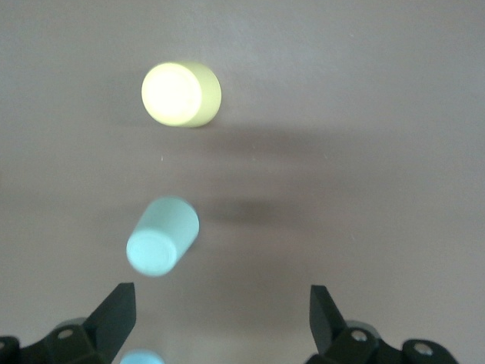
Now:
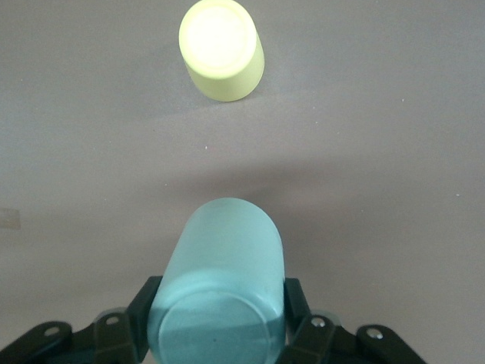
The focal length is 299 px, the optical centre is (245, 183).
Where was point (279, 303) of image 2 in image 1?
moved
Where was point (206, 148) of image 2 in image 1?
[162, 159]
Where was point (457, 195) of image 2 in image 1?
[354, 235]
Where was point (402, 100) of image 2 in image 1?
[326, 154]
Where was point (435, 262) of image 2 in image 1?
[327, 281]
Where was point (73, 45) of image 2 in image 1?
[63, 52]
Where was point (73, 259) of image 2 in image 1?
[42, 223]
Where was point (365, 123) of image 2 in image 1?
[293, 166]
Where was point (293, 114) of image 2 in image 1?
[236, 147]
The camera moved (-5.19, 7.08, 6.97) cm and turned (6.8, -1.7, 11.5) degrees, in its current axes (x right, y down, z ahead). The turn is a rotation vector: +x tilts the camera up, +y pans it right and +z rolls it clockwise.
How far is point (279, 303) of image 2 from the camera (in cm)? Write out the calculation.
Same point in image 1: it moved, so can't triangulate
Depth by eye ≈ 12.0 cm
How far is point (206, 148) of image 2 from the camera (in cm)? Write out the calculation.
Same point in image 1: (162, 159)
Lens distortion: small
With the camera's turn undone = (162, 159) rotated by (-6.8, 1.7, -11.5) degrees = (172, 210)
Shift in y = 210 − 148 = 62 px
Pixels from centre = 210 − 183 = 27 px
Depth = (focal length × move down − pixels from centre × move ahead) / shift = (299 × 7.08 − 27 × 6.97) / 62 = (2116.92 − 188.19) / 62 = 1928.73 / 62 = 31.1 cm
